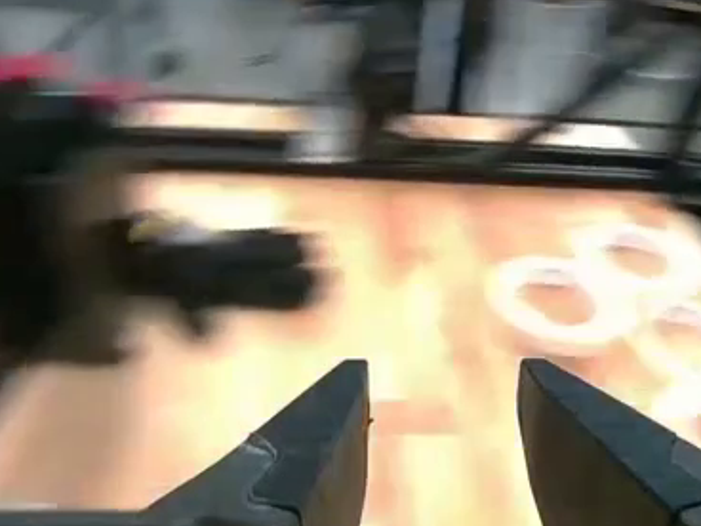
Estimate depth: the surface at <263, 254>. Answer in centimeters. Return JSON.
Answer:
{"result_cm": 52.7}
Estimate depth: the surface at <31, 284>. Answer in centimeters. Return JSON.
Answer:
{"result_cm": 33.7}
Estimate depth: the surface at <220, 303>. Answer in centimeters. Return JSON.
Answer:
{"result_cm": 52.1}
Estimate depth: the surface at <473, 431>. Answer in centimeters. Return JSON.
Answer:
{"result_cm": 43.2}
